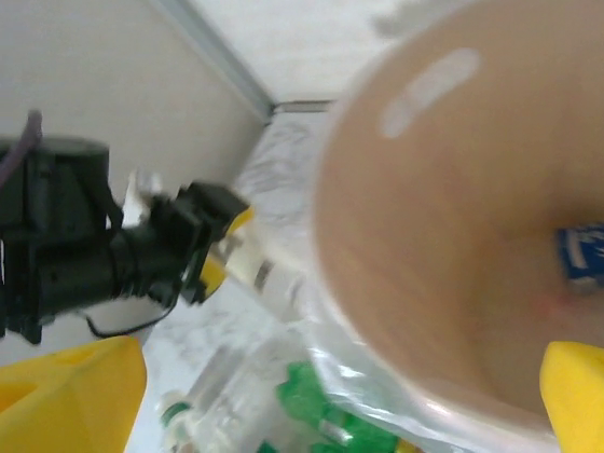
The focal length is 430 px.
Operator: in this photo, which way does the blue-labelled bottle have to slide to end up at the bin seen at 449,260: right or left?
Robot: Left.
Operator: Would the gripper's fingertips be past the bin seen at 449,260 after a 600 mm push forward? Write 1 for yes and 0 for no.
Robot: 1
Operator: gripper goes 620 mm forward, fingertips past the blue-labelled bottle? Write 1 for yes and 0 for no.
Robot: 1
